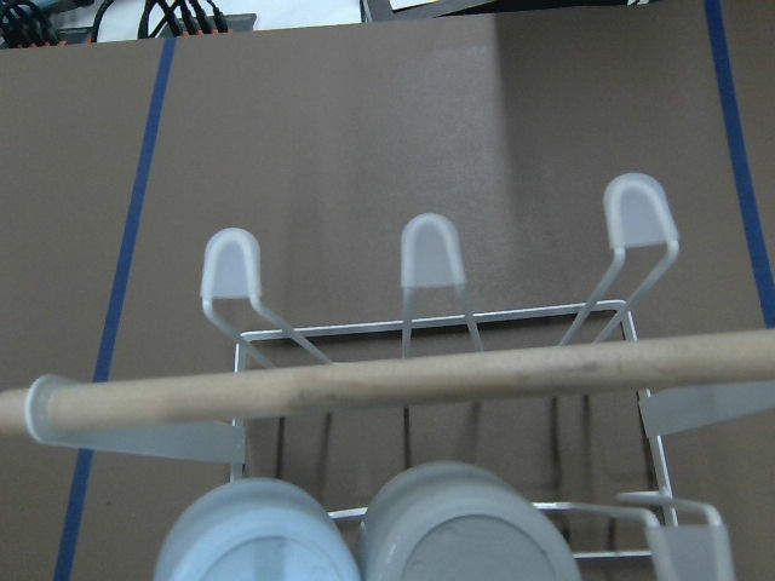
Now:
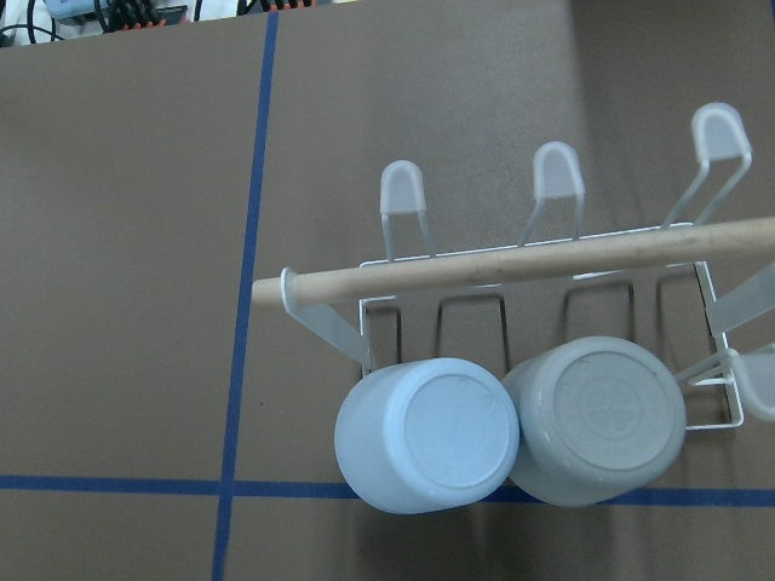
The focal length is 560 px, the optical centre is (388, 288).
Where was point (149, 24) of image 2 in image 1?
[46, 44]
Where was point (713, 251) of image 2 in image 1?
[622, 381]
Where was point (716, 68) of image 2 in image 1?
[653, 124]
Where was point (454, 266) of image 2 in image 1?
[271, 388]
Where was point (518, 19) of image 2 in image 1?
[440, 60]
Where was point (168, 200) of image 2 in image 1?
[26, 247]
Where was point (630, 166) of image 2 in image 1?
[556, 230]
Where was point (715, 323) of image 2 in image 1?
[649, 423]
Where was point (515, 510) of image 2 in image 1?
out of view
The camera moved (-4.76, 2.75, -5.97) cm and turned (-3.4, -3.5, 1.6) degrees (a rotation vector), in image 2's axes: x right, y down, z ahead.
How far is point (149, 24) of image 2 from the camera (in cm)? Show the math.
Match in image 1: (46, 44)
Lens distortion: small
With the camera's turn undone = (46, 44) rotated by (3.4, 3.5, -1.6) degrees = (76, 22)
Disparity in x = 76 − 149 = -73 px
Pixels from centre = 76 − 388 = -312 px
Depth = (focal length × move right − pixels from centre × move ahead) / disparity = (560 × (-4.76) − (-312) × (-5.97)) / (-73) = (-2665.6 − 1862.64) / (-73) = -4528.24 / (-73) = 62.0 cm
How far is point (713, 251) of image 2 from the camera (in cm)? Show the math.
Match in image 1: (622, 381)
Lens distortion: small
With the camera's turn undone = (622, 381) rotated by (3.4, 3.5, -1.6) degrees = (663, 342)
Disparity in y = 342 − 251 = 91 px
Pixels from centre = 342 − 288 = 54 px
Depth = (focal length × move down − pixels from centre × move ahead) / disparity = (560 × 2.75 − 54 × (-5.97)) / 91 = (1540 − (-322.38)) / 91 = 1862.38 / 91 = 20.5 cm
